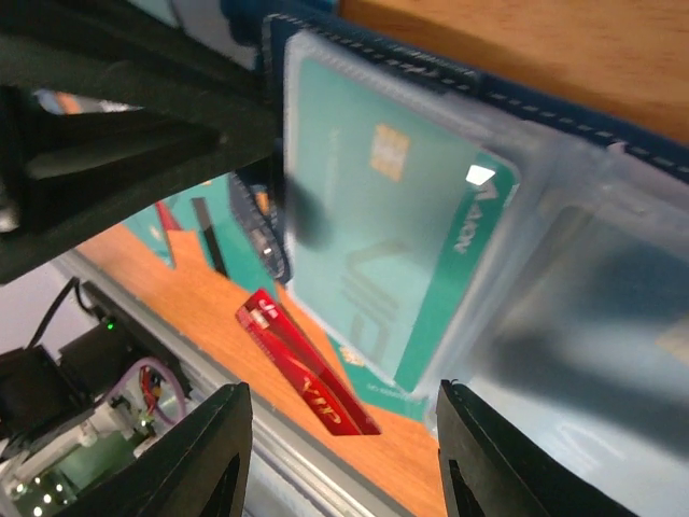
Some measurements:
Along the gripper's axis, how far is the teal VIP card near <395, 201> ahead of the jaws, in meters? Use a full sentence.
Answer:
Depth-wise, along the approach, the teal VIP card near <395, 201> lies in front of the fingers by 0.018 m.
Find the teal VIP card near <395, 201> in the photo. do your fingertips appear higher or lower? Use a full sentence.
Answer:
The fingertips are lower in the photo.
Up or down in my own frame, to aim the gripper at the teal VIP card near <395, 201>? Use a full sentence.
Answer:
In the gripper frame, the vertical direction toward the teal VIP card near <395, 201> is up.
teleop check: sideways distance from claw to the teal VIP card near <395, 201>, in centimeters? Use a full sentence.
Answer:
The left/right displacement of the teal VIP card near <395, 201> relative to the tool tip is 1.1 cm right.
